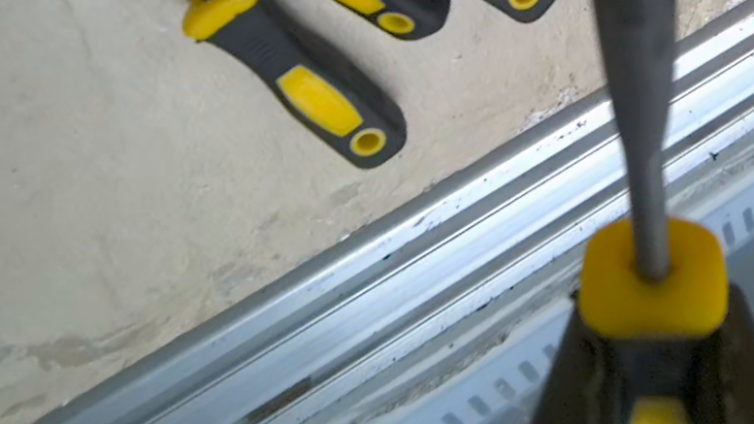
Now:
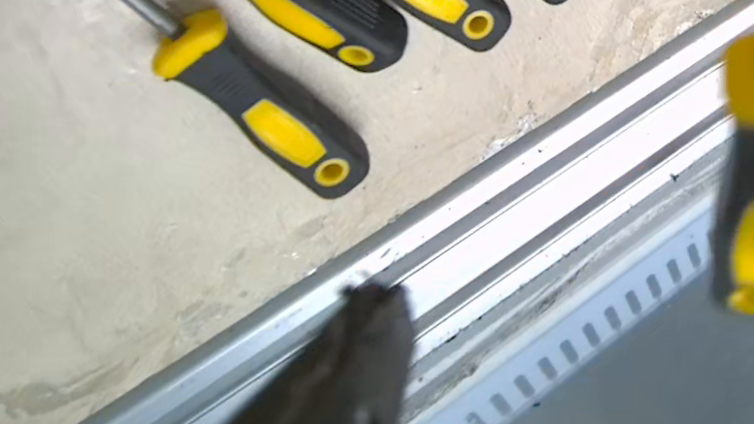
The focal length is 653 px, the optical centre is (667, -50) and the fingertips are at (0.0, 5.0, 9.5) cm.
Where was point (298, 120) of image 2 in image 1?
[334, 88]
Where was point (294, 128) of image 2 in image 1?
[330, 95]
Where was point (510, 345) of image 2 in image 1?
[541, 315]
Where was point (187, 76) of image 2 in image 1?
[220, 37]
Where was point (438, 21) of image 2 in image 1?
out of view
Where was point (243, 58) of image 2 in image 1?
[277, 21]
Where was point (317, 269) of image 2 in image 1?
[351, 235]
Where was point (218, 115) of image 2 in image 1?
[251, 79]
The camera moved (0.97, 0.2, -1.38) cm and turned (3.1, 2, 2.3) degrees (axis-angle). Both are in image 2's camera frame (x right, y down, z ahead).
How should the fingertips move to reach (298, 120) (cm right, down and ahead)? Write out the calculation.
Match in image 1: (334, 88)
Lens distortion: small, but non-square pixels can throw off triangulation
Depth by eye ≈ 15.9 cm
Right of the camera ≈ -9.0 cm
Down from the camera ≈ 3.9 cm
Offset = (right, down, depth) - fingertips = (-9.0, 3.9, 15.9) - (0.0, 5.0, 9.5) = (-9.0, -1.1, 6.4) cm
Is that point where the fingertips would close? no
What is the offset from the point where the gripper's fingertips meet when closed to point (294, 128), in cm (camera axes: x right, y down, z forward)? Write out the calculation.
Match in image 1: (330, 95)
Lens distortion: small, but non-square pixels can throw off triangulation
Depth by eye ≈ 15.8 cm
Right of the camera ≈ -9.0 cm
Down from the camera ≈ 4.0 cm
Offset = (right, down, depth) - fingertips = (-9.0, 4.0, 15.8) - (0.0, 5.0, 9.5) = (-9.0, -1.0, 6.3) cm
Is that point where the fingertips would close? no
